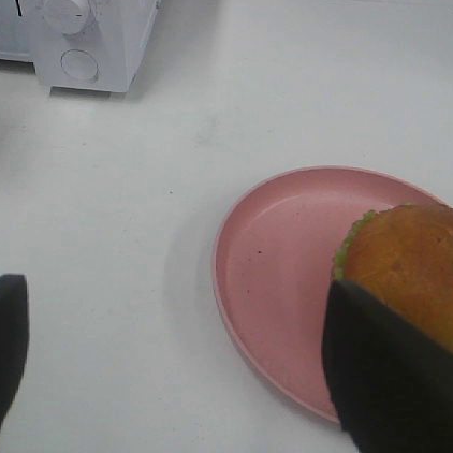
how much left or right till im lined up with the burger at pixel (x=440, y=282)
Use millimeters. 137 right
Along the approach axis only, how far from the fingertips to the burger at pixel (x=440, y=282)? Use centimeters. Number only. 13.8
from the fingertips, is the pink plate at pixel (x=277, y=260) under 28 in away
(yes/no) Yes.
